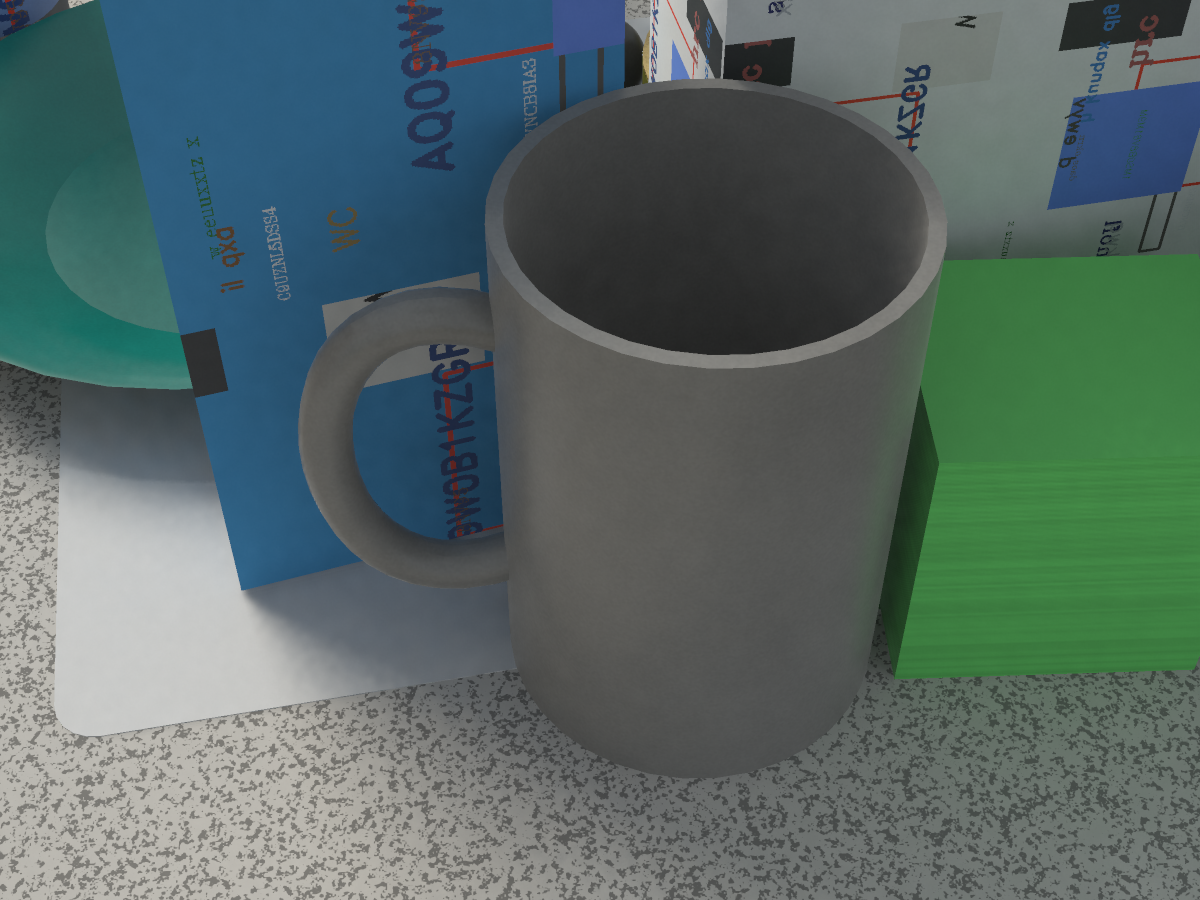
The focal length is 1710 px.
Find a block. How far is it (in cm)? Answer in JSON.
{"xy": [1052, 473], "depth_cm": 31.2}
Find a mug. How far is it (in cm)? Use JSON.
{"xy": [661, 467], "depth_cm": 27.5}
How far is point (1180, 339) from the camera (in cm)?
33.1
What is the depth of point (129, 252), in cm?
44.5
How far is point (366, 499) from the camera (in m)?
0.325
